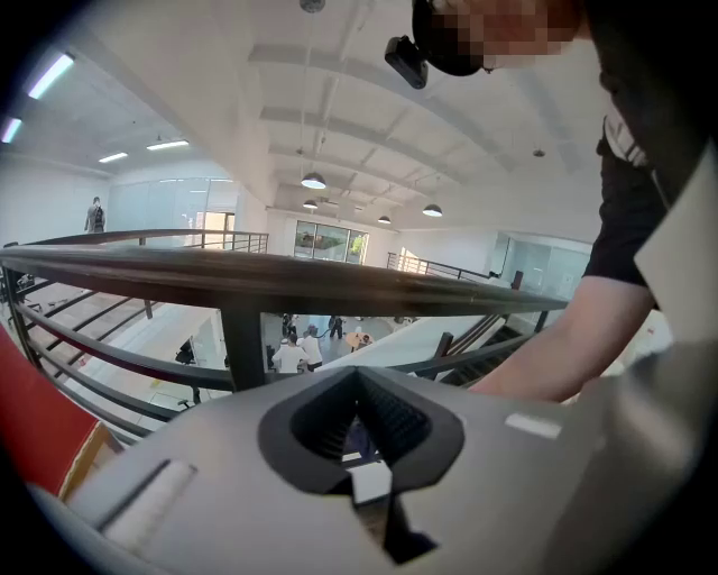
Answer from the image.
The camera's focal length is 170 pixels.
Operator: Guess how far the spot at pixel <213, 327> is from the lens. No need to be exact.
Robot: Roughly 225 cm from the viewpoint.
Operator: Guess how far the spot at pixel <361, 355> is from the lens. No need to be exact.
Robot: Roughly 211 cm from the viewpoint.
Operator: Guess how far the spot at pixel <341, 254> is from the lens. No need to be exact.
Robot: Roughly 731 cm from the viewpoint.
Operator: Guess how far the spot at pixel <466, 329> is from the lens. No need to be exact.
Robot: Roughly 272 cm from the viewpoint.
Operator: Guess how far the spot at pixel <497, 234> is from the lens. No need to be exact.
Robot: Roughly 350 cm from the viewpoint.
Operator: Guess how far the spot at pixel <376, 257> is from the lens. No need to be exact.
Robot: Roughly 770 cm from the viewpoint.
